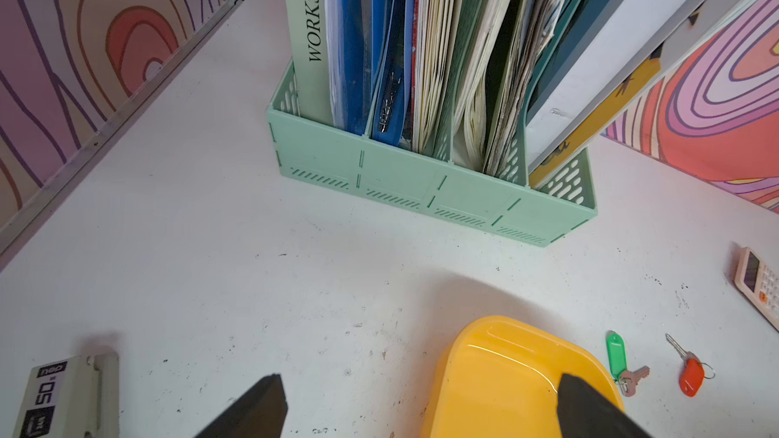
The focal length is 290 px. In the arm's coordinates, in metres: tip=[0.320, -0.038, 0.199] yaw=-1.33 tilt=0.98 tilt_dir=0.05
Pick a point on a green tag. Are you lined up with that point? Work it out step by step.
Green tag: at (615, 344)
Where the gripper would land if lowered straight down: (358, 393)
Offset right in the picture ≈ 0.294 m
Offset up in the picture ≈ 0.047 m
Picture right, in the arm's axes = (cos(yaw), sin(yaw)) = (cos(-1.33), sin(-1.33)) = (0.238, -0.971)
Picture up, in the arm's axes = (-sin(yaw), cos(yaw)) = (0.971, 0.238)
Move = offset right * picture right + offset up * picture up = 0.294 * (0.238, -0.971) + 0.047 * (0.971, 0.238) = (0.116, -0.274) m
Goal = tip + move = (0.320, -0.038) + (0.116, -0.274) = (0.436, -0.312) m
Length of the move = sqrt(0.116^2 + (-0.274)^2) = 0.298 m
Lined up (within 0.02 m)? 0.298 >= 0.02, so no
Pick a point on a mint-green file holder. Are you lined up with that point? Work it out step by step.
Mint-green file holder: at (328, 157)
Where the gripper would land if lowered straight down: (358, 393)
Offset right in the picture ≈ -0.050 m
Offset up in the picture ≈ 0.184 m
Picture right, in the arm's axes = (cos(yaw), sin(yaw)) = (cos(-1.33), sin(-1.33)) = (0.238, -0.971)
Picture up, in the arm's axes = (-sin(yaw), cos(yaw)) = (0.971, 0.238)
Move = offset right * picture right + offset up * picture up = -0.050 * (0.238, -0.971) + 0.184 * (0.971, 0.238) = (0.167, 0.092) m
Goal = tip + move = (0.320, -0.038) + (0.167, 0.092) = (0.487, 0.054) m
Length of the move = sqrt(0.167^2 + 0.092^2) = 0.191 m
Lined up (within 0.02 m)? 0.191 >= 0.02, so no
